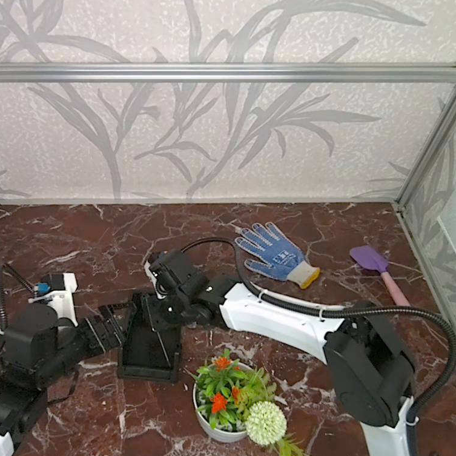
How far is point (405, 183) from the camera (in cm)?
122.3
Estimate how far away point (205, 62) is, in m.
0.97
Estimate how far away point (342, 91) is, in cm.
103.3
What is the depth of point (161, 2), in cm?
87.3
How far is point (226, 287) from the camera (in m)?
0.68
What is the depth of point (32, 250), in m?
1.14
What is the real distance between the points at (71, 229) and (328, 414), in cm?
75.1
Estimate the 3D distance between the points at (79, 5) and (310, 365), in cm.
87.1
